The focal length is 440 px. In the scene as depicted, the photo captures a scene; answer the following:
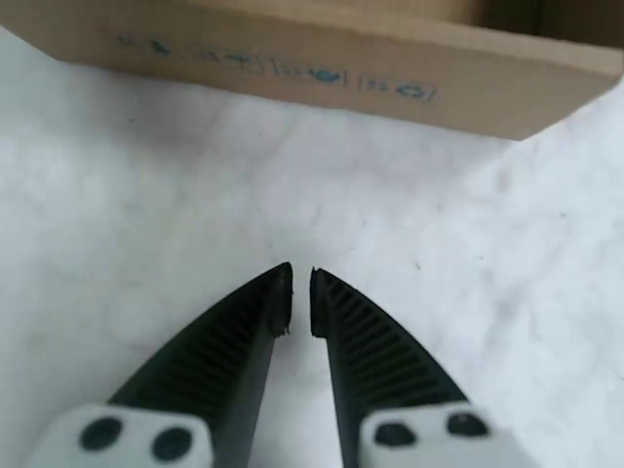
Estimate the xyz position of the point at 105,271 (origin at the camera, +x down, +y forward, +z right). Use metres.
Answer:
(0.012, 0.145, -0.071)

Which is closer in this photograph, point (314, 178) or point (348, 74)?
point (348, 74)

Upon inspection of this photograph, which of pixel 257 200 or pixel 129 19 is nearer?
pixel 129 19

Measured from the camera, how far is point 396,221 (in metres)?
0.143

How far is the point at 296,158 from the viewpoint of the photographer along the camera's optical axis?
147 mm

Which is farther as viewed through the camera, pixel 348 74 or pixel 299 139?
pixel 299 139

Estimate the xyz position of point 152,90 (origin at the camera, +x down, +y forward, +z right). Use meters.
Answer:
(-0.049, 0.151, -0.058)

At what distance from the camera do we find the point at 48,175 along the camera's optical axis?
14.9 cm

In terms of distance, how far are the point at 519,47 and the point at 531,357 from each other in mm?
95

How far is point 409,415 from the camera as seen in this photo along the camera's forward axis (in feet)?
0.257

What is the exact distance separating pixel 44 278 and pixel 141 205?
0.040 m

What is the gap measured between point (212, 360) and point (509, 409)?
95mm

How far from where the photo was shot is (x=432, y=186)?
144 mm

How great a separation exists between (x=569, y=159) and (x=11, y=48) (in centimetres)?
19.6

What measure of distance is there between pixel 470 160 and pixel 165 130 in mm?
102

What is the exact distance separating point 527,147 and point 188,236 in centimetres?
11.5

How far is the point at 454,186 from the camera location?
0.471ft

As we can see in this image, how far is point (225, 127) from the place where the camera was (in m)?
0.149

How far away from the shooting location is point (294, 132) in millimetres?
148

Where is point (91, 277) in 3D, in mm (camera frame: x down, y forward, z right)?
(14, 145, -75)

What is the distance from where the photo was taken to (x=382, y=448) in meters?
0.073
